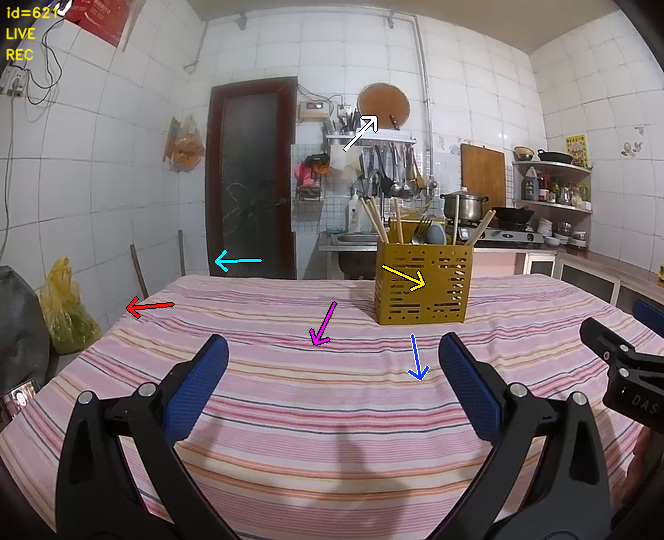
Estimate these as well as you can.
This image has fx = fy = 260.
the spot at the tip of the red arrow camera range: 105.9 cm.
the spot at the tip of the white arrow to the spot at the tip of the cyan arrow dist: 151.5 cm.
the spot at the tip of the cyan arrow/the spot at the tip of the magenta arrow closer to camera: The spot at the tip of the magenta arrow.
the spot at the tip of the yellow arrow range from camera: 37.8 cm.
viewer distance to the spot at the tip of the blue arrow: 25.4 cm.
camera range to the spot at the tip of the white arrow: 152.0 cm.
